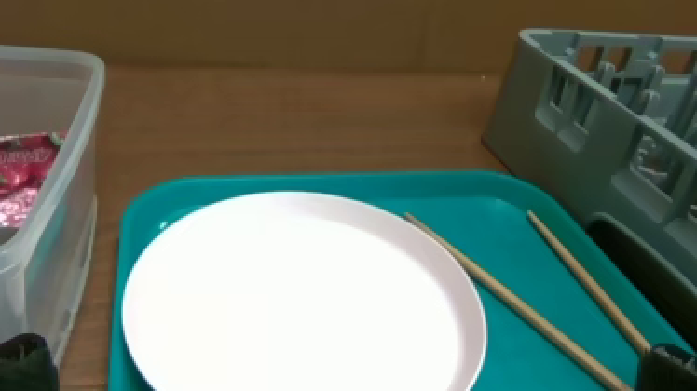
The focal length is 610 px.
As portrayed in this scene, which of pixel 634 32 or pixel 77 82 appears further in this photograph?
pixel 634 32

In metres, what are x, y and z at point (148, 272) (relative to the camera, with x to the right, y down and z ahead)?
(-0.105, 0.040, 0.321)

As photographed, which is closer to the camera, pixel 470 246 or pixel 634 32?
pixel 470 246

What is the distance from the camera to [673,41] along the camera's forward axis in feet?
1.856

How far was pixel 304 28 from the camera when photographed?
1.998 feet

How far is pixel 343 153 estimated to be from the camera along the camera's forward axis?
499mm

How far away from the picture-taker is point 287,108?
21.76 inches

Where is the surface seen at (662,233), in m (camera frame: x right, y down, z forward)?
(0.195, 0.023, 0.376)

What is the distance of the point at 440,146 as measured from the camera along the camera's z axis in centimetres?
53.6

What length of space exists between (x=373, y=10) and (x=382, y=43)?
0.040m

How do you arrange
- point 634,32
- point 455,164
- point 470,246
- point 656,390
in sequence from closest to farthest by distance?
point 656,390
point 470,246
point 455,164
point 634,32

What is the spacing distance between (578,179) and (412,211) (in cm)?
12.5

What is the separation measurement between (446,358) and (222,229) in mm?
149

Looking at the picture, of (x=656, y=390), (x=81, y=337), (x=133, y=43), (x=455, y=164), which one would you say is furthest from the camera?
(x=133, y=43)

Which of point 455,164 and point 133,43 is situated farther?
point 133,43

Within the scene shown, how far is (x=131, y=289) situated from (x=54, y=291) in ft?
0.145

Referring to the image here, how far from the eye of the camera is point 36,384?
0.301ft

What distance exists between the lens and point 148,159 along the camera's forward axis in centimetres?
45.2

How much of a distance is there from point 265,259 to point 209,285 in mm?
39

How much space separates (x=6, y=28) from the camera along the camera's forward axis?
54.1 cm

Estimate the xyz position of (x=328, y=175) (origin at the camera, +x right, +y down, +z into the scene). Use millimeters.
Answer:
(-14, -14, 429)

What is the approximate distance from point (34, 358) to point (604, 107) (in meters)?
0.407

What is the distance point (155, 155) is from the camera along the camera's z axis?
455 mm
